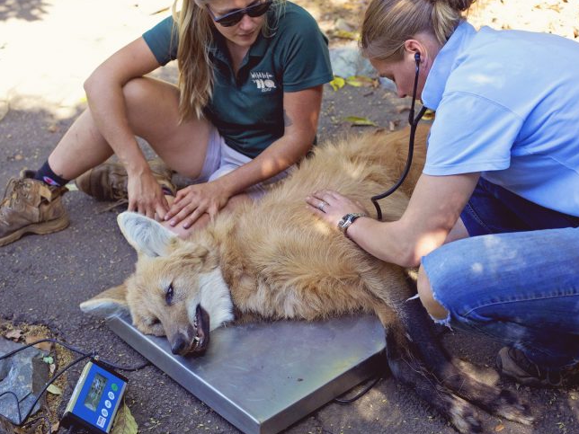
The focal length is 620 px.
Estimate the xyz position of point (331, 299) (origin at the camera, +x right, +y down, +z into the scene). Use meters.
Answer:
(0.22, 0.43, 3.18)

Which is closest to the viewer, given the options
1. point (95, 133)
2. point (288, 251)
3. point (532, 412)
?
point (532, 412)

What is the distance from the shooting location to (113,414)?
9.32ft

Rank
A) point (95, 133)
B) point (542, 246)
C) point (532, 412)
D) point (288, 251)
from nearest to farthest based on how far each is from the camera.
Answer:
point (542, 246)
point (532, 412)
point (288, 251)
point (95, 133)

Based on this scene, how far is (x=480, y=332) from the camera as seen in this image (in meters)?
2.57

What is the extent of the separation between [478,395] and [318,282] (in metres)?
0.93

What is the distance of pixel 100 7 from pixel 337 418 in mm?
5917

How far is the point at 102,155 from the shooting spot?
4018 mm

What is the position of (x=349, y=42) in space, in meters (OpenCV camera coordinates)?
(0.58, -1.70, 5.98)

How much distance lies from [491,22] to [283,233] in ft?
11.6

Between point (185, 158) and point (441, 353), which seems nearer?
point (441, 353)

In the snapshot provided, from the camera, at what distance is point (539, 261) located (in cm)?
229

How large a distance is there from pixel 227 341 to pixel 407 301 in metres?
0.95

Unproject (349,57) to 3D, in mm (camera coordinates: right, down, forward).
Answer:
(559, -1489, 5751)

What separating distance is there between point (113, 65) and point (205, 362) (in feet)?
6.09

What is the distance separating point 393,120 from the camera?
198 inches

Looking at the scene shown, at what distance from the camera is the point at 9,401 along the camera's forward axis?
302cm

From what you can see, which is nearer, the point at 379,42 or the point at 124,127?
the point at 379,42

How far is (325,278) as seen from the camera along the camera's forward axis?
3160 mm

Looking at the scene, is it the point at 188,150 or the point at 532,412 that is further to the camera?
the point at 188,150

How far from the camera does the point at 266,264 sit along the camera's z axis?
3.27 m

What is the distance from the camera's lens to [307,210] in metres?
3.32

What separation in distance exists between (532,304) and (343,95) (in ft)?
11.4
